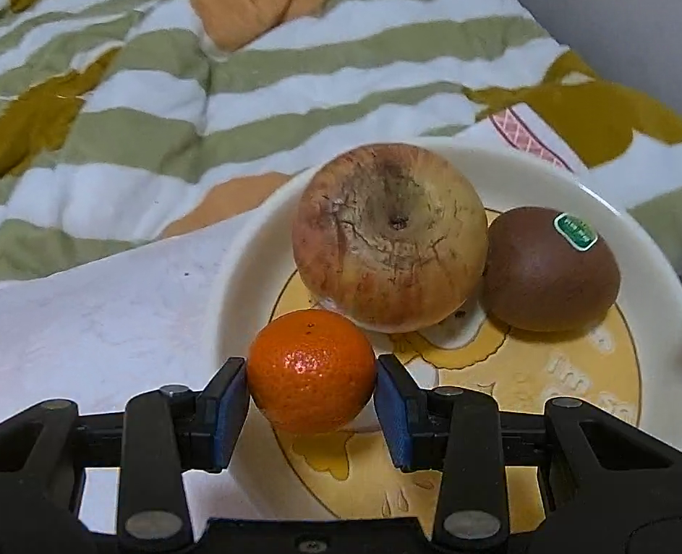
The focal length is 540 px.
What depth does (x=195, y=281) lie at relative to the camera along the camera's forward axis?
245 millimetres

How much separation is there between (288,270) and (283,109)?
419 millimetres

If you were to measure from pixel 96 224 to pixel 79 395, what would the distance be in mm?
286

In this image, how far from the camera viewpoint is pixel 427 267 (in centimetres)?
18.1

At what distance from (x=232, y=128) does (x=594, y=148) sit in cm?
38.0

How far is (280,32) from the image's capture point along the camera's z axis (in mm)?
674

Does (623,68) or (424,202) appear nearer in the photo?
(424,202)

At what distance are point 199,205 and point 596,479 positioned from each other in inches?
18.42

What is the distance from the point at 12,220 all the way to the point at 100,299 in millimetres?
274

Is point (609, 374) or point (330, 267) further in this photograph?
point (609, 374)

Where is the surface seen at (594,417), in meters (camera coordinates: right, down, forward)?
(0.050, 0.028, 0.095)

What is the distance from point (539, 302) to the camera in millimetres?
205

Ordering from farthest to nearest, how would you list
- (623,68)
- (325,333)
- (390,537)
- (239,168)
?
1. (623,68)
2. (239,168)
3. (325,333)
4. (390,537)

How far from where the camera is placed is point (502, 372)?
217 mm

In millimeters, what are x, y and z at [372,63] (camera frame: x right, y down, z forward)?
(41, -265, 638)

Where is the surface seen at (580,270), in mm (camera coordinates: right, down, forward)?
(96, -2, 201)

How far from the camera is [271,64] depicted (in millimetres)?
641

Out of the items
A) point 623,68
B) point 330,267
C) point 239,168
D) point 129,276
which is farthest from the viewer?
point 623,68

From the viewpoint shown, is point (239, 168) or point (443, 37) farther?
point (443, 37)

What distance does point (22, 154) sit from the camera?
1.726 feet

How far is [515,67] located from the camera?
62.7cm

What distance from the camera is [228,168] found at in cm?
53.3

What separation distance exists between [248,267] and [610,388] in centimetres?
16.3
